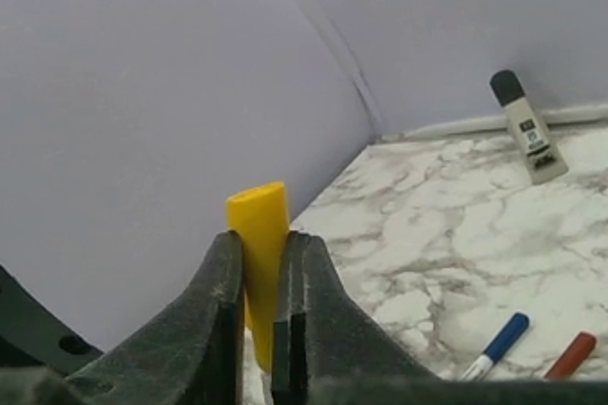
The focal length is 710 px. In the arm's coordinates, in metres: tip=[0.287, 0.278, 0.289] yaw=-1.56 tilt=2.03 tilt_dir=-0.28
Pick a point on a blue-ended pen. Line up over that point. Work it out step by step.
Blue-ended pen: at (520, 321)
Going straight down, the gripper lands at: (269, 248)
Gap right in the image ≈ 0.043 m
Gap up in the image ≈ 0.285 m (as if seen from straight overhead; perspective puts the point's pixel below the landing spot)
Image right, in the arm's axes = (cos(yaw), sin(yaw)) = (cos(-1.56), sin(-1.56)) = (0.011, -1.000)
Image up, in the arm's axes = (-sin(yaw), cos(yaw)) = (1.000, 0.011)
Move = gap right × image right + gap up × image up = 0.043 × (0.011, -1.000) + 0.285 × (1.000, 0.011) = (0.285, -0.040) m
Target = tip + move = (0.287, 0.278) + (0.285, -0.040) = (0.572, 0.238) m
Distance to move = √(0.285² + (-0.040)²) = 0.288 m
Lined up already (within 0.02 m)? 0.288 ≥ 0.02, so no
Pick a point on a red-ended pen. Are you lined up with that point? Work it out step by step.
Red-ended pen: at (580, 348)
Going straight down, the gripper lands at: (269, 248)
Gap right in the image ≈ 0.067 m
Gap up in the image ≈ 0.236 m (as if seen from straight overhead; perspective puts the point's pixel below the landing spot)
Image right, in the arm's axes = (cos(yaw), sin(yaw)) = (cos(-1.56), sin(-1.56)) = (0.011, -1.000)
Image up, in the arm's axes = (-sin(yaw), cos(yaw)) = (1.000, 0.011)
Move = gap right × image right + gap up × image up = 0.067 × (0.011, -1.000) + 0.236 × (1.000, 0.011) = (0.237, -0.064) m
Target = tip + move = (0.287, 0.278) + (0.237, -0.064) = (0.524, 0.214) m
Distance to move = √(0.237² + (-0.064)²) = 0.245 m
Lined up (within 0.02 m)? 0.245 ≥ 0.02, so no
